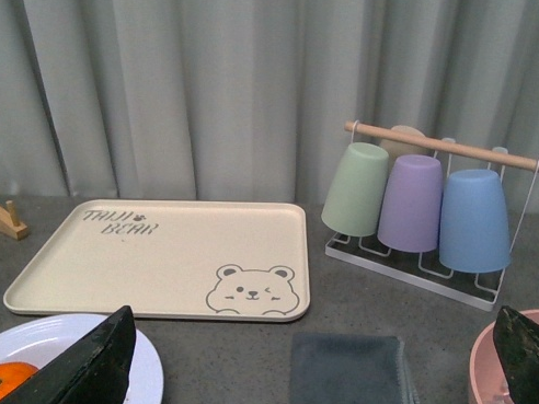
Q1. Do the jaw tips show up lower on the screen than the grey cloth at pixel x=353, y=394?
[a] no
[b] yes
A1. [a] no

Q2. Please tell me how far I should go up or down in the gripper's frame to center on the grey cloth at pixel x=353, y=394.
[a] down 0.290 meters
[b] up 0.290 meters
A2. [a] down 0.290 meters

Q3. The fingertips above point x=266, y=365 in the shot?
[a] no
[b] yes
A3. [b] yes

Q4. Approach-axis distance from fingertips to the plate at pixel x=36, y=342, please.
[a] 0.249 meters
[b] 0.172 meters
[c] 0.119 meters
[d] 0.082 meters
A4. [a] 0.249 meters

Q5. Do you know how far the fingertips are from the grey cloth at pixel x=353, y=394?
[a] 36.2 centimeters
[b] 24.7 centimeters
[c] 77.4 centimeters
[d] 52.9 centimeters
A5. [a] 36.2 centimeters

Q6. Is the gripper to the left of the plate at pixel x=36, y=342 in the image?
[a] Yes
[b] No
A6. [b] No

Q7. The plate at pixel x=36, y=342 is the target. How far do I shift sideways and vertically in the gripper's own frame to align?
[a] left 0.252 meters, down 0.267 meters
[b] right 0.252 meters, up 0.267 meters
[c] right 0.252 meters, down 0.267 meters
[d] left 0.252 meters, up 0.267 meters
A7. [a] left 0.252 meters, down 0.267 meters

